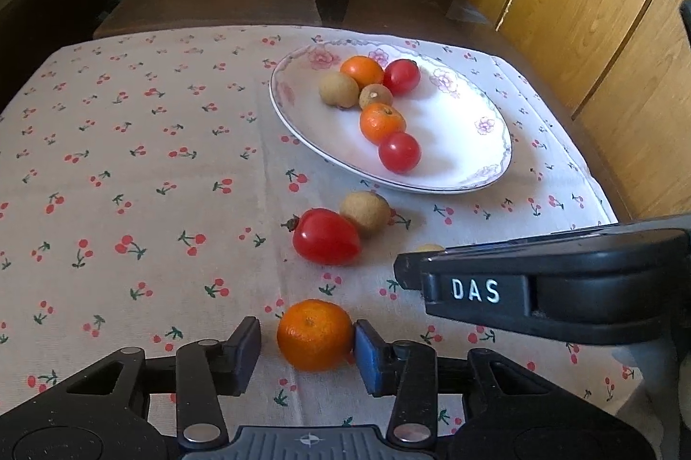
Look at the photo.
> If the items were numbered upward starting from the bottom of the picture, which of the tomato at pixel column 324, row 238 or the tangerine at pixel column 314, row 335 gets the larger number?
The tomato.
> If the wrist turned the camera away from the cherry-print cloth at pixel column 126, row 204, would it be turning right or left?
Right.
